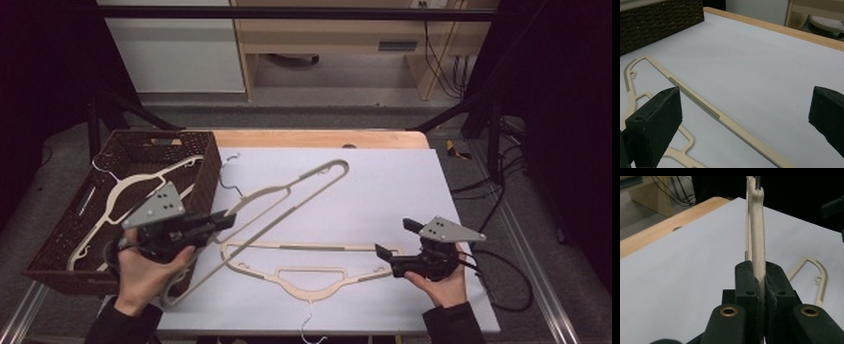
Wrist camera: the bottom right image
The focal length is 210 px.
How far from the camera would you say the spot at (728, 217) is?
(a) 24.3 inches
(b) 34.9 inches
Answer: (a) 24.3 inches
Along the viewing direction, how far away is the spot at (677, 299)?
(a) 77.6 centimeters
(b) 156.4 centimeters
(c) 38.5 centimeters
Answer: (c) 38.5 centimeters
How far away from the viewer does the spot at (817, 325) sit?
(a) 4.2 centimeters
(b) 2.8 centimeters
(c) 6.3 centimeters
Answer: (c) 6.3 centimeters
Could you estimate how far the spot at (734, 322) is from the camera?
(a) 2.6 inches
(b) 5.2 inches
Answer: (a) 2.6 inches
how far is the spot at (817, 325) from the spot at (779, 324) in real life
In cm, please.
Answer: 1.8 centimeters.
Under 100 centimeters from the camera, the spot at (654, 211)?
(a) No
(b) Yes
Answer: (a) No
